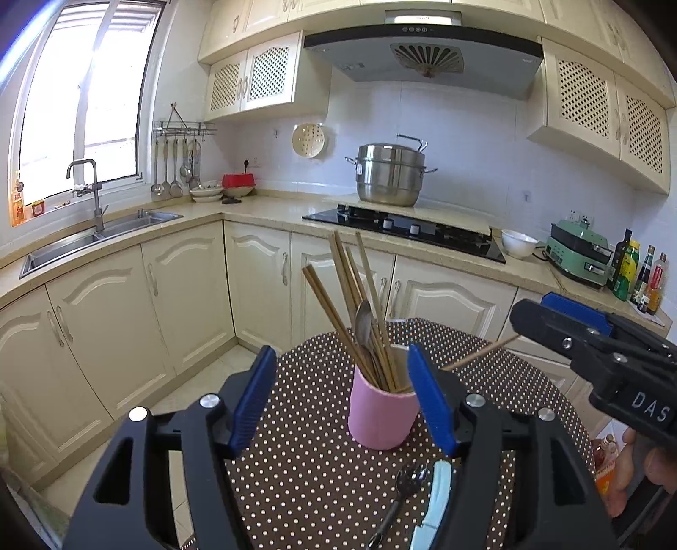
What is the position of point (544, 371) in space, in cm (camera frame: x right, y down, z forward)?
(72.4, 31.1, 67.9)

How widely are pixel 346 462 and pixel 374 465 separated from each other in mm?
32

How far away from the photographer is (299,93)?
100.9 centimetres

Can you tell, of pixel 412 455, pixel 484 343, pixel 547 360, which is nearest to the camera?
pixel 412 455

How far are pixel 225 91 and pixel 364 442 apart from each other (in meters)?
1.736

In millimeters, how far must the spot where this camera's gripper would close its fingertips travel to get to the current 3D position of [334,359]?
298

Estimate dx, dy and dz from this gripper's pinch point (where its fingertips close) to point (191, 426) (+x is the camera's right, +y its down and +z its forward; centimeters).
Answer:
(-4.4, 0.7, -7.1)

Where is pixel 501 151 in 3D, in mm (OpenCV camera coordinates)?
(760, -627, 946)

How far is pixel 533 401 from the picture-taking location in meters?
0.322

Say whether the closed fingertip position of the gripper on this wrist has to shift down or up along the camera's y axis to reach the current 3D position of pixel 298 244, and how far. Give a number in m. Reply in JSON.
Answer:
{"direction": "up", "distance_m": 0.180}

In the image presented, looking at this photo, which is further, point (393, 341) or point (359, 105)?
point (359, 105)

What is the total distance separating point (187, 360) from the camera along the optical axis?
1.076 meters

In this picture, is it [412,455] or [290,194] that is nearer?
[412,455]

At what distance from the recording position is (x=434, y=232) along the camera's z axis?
3.034 ft

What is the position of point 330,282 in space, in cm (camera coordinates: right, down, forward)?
(-3.9, -0.5, 95.1)

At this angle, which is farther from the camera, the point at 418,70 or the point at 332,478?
the point at 418,70

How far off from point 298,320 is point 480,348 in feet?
2.597

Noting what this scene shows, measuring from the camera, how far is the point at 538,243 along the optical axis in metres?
0.979

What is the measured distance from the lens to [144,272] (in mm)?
782

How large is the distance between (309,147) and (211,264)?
2.757 feet

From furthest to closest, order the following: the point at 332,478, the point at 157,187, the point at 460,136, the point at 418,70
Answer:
the point at 157,187
the point at 460,136
the point at 418,70
the point at 332,478

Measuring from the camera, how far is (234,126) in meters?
1.491

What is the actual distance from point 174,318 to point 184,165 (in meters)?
0.959

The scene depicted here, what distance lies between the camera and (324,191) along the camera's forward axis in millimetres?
1444

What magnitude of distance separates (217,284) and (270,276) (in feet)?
1.041

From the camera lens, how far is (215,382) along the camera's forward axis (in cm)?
112.5

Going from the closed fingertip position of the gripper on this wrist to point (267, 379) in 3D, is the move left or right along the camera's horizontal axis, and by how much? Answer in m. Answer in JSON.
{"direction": "left", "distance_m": 0.031}
